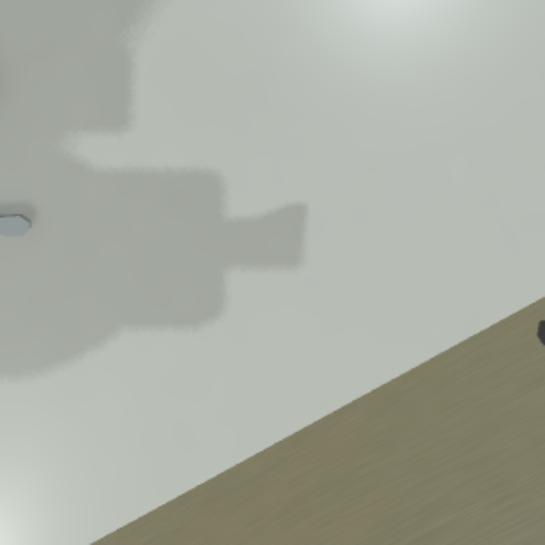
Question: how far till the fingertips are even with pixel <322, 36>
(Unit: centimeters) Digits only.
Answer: 11.8

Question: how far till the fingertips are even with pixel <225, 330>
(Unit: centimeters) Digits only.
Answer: 11.7

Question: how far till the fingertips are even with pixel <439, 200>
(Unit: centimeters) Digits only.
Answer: 11.8

